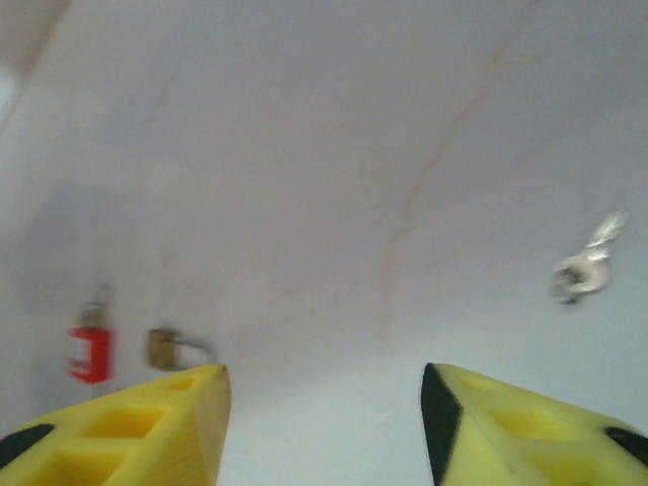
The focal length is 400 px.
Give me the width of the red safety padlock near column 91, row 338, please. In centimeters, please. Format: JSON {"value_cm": 4.2}
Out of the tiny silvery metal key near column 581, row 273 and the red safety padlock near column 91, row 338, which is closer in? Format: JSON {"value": "tiny silvery metal key"}
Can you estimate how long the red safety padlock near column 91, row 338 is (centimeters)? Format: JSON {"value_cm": 7.8}
